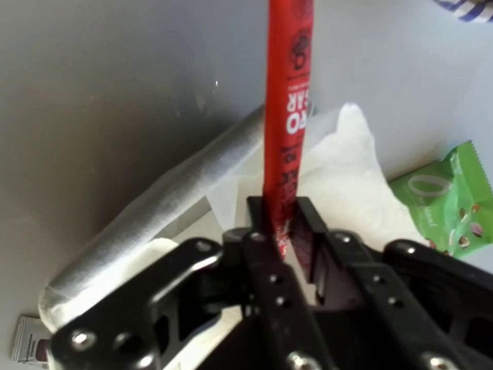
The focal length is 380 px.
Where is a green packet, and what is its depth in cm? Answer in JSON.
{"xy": [453, 199], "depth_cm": 30.2}
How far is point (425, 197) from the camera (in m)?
0.299
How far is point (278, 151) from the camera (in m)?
0.138
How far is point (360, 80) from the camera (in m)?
0.291
